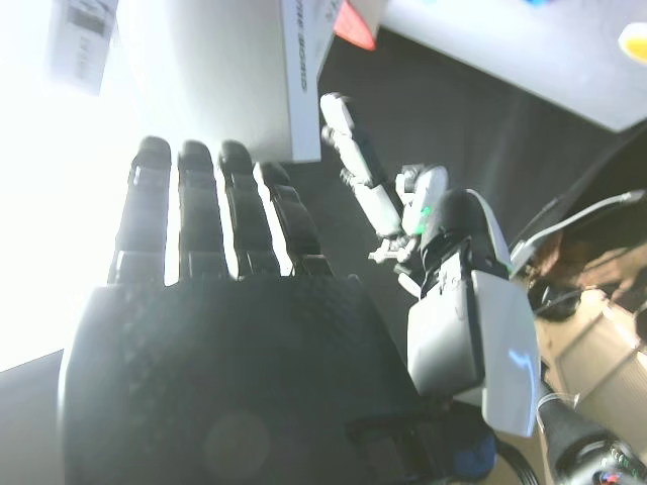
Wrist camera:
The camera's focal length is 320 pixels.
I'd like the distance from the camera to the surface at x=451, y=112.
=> 80 centimeters
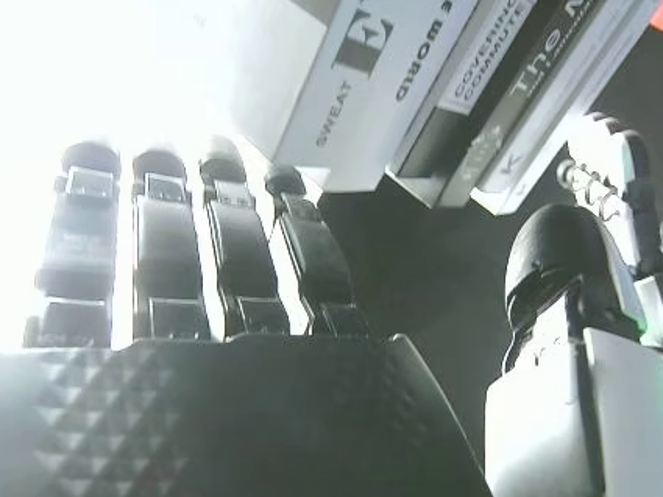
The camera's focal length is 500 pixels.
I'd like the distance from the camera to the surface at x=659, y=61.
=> 72 centimeters
